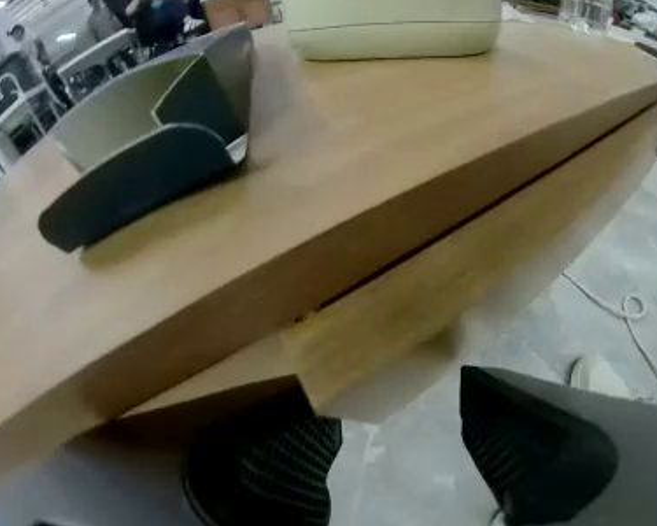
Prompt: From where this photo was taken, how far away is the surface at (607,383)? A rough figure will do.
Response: 268 mm

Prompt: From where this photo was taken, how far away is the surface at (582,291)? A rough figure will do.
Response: 399 mm

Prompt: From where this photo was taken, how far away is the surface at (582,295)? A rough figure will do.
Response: 393 mm

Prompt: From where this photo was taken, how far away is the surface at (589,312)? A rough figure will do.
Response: 370 mm

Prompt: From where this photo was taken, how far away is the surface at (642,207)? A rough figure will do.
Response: 436 mm

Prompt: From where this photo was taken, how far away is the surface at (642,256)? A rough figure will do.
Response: 371 mm

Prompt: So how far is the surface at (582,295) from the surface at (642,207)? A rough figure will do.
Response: 482 mm

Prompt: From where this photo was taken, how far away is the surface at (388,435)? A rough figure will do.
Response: 392 mm

